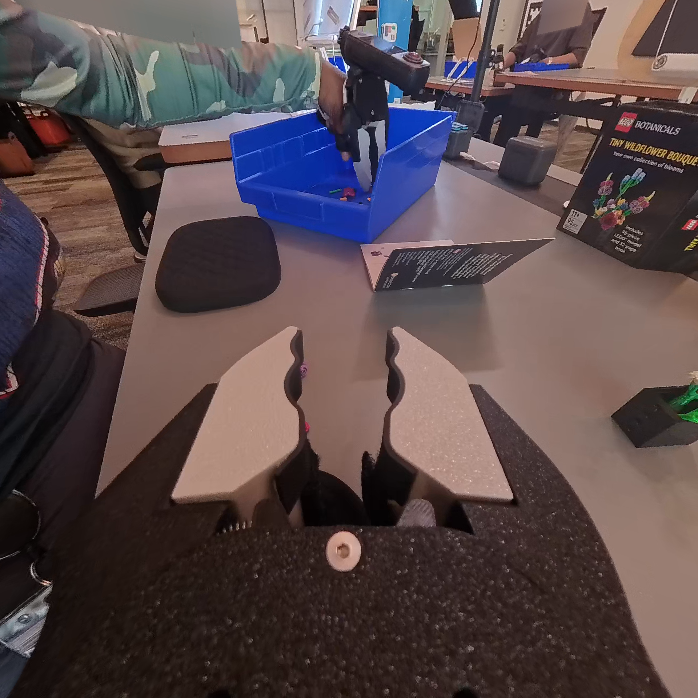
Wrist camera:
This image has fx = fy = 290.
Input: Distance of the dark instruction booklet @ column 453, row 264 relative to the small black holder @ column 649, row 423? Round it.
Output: 0.17m.
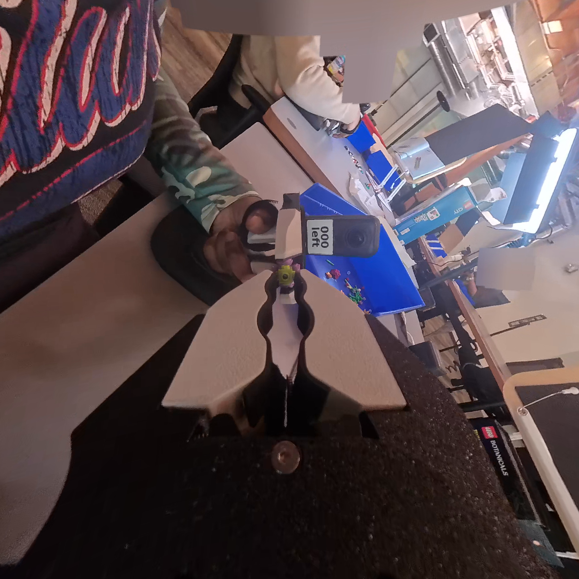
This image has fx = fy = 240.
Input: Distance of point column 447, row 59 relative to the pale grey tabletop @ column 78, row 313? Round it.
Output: 7.24m.
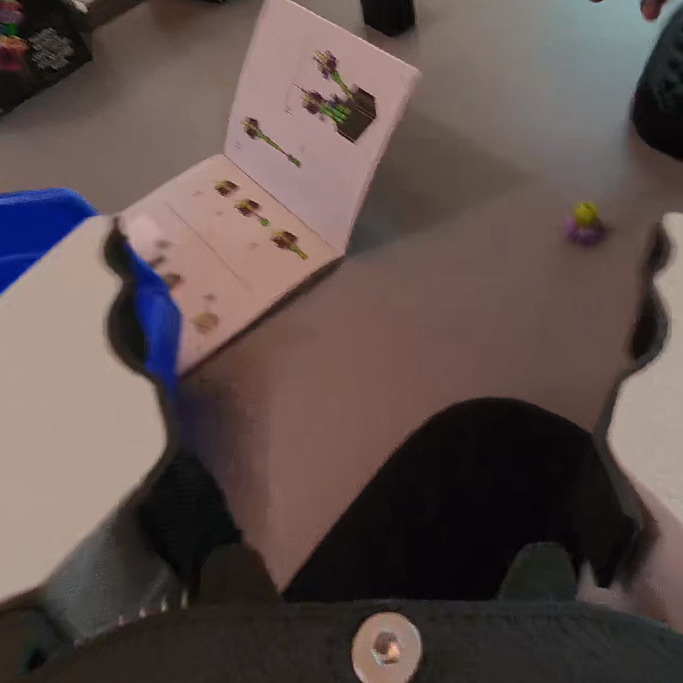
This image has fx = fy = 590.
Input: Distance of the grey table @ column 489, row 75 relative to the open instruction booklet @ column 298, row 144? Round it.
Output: 0.16m.
